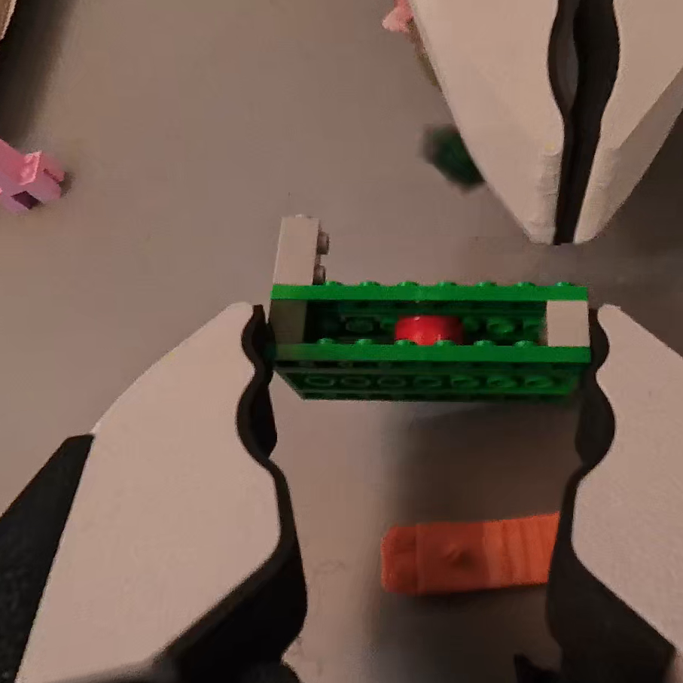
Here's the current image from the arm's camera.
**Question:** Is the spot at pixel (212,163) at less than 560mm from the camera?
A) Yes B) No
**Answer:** A

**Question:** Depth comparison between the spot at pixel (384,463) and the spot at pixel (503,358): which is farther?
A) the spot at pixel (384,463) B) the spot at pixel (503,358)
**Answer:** A

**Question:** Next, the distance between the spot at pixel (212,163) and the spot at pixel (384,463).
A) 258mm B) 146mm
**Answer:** B

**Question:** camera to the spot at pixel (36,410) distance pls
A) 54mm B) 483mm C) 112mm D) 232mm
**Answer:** D

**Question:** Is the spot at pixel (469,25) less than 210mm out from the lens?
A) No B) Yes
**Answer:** B

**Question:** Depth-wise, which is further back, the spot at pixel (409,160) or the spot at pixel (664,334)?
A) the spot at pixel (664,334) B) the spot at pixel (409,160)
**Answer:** B

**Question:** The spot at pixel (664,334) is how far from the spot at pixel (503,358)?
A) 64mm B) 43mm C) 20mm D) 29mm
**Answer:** A

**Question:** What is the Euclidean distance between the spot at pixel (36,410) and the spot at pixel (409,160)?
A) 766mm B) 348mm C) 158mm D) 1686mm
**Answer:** C

